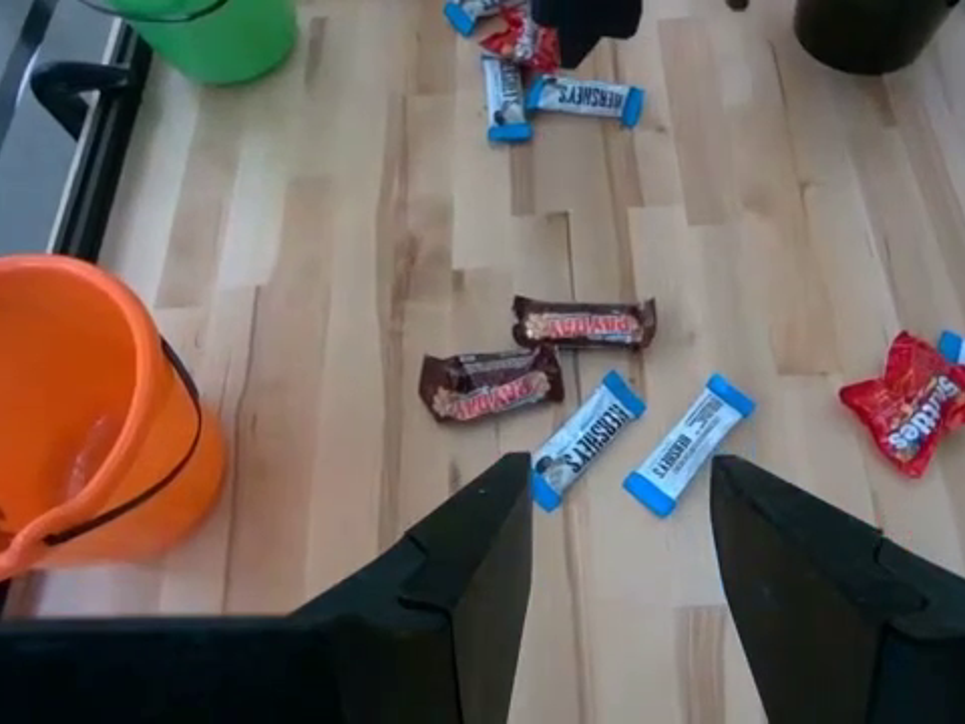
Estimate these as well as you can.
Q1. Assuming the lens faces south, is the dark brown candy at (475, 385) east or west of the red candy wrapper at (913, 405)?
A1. East

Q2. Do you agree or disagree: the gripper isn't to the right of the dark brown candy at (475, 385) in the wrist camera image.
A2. Disagree

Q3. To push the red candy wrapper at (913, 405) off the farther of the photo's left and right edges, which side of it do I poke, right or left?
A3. Right

